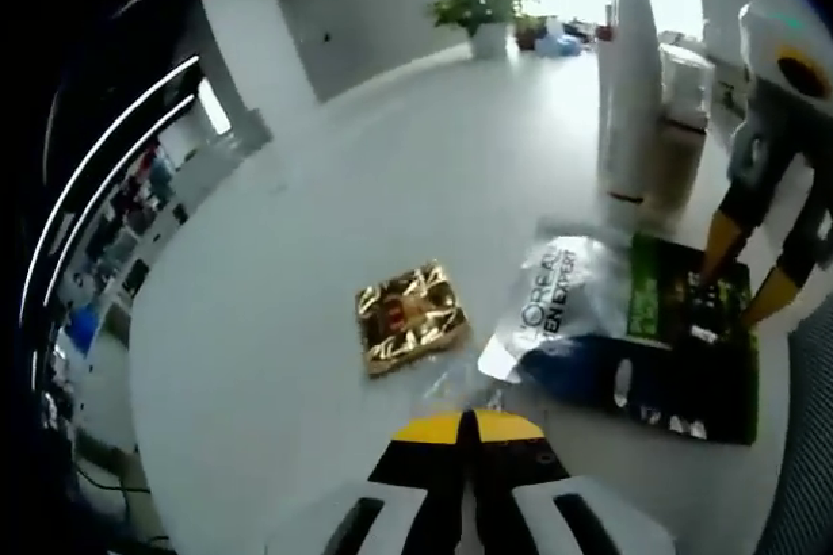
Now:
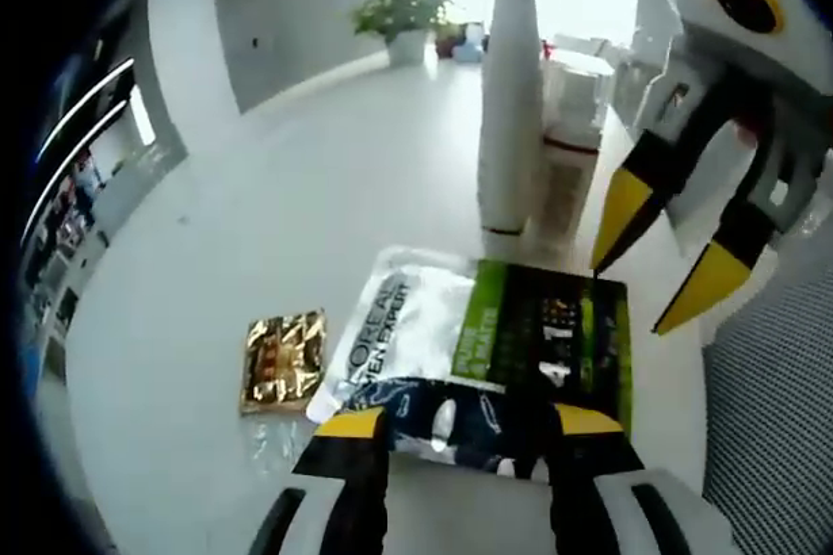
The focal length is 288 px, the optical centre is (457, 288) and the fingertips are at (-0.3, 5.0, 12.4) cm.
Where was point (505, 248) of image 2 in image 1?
[625, 214]
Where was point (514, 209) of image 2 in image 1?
[640, 177]
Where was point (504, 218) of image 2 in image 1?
[632, 187]
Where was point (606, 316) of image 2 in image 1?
[736, 292]
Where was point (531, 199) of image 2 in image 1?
[650, 173]
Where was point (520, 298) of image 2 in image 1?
[671, 270]
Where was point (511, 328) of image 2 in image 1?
[668, 295]
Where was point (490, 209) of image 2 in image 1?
[622, 175]
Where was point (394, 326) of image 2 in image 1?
[568, 288]
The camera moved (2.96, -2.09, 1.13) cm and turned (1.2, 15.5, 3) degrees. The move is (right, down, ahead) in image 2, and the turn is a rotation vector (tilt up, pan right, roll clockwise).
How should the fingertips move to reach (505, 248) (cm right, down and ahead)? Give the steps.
In image 1: (625, 214)
Lens distortion: too large to triangulate
Depth by eye ≈ 16.1 cm
Right of the camera = (x - centre x) · depth / focal length = (505 - 457) · 16.1 / 288 = 2.7 cm
Down from the camera = (y - centre y) · depth / focal length = (248 - 288) · 16.1 / 288 = -2.2 cm
From the fingertips = (right, down, depth) - fingertips = (2.7, -2.2, 16.1) - (-0.3, 5.0, 12.4) = (3.0, -7.2, 3.7) cm
If I closed now, would that point be between the fingertips? no
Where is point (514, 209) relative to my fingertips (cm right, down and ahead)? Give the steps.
In image 1: (640, 177)
Lens distortion: too large to triangulate
Depth by eye ≈ 13.6 cm
Right of the camera ≈ 2.8 cm
Down from the camera ≈ -3.9 cm
From the fingertips = (right, down, depth) - fingertips = (2.8, -3.9, 13.6) - (-0.3, 5.0, 12.4) = (3.1, -8.9, 1.2) cm
If I closed now, would that point be between the fingertips? no
